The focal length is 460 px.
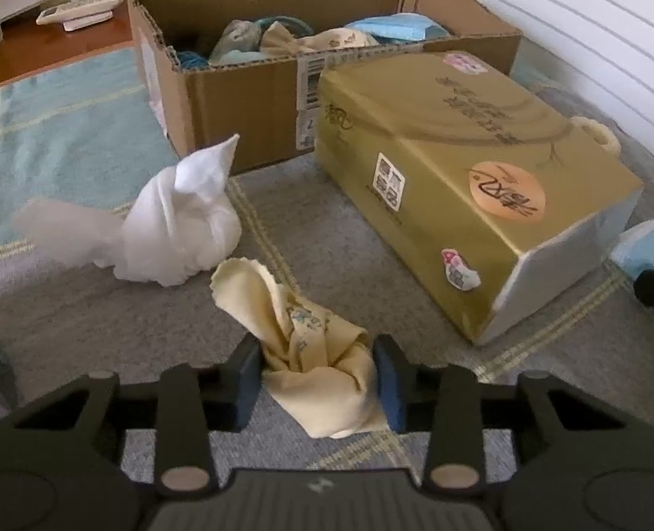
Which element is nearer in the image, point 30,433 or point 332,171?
point 30,433

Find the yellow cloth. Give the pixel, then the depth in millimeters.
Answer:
(310, 345), 135 millimeters

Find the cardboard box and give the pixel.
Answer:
(326, 26)

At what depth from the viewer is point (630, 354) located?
0.571 feet

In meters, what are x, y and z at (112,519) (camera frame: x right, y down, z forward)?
(-0.029, 0.035, 0.050)

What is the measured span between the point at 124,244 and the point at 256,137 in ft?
0.287

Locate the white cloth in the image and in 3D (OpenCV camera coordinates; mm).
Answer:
(178, 223), at (-58, -16, 172)

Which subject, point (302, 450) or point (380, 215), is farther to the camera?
point (380, 215)

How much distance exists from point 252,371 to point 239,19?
26.6 centimetres

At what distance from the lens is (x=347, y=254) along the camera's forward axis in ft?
0.668

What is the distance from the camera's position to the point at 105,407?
0.078m

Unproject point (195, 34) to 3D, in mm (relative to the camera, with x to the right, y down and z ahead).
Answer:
(-91, -159, 278)

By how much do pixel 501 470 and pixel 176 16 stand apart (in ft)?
1.025

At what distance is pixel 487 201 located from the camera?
0.474 ft

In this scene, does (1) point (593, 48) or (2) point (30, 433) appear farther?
(1) point (593, 48)

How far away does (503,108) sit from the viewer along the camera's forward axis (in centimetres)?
18.5

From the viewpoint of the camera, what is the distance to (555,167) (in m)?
0.160

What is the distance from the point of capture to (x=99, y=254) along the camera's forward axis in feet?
0.541

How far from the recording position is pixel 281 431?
152 mm

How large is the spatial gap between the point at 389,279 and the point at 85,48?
0.502 meters

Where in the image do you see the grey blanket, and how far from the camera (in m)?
(80, 315), 0.174 m
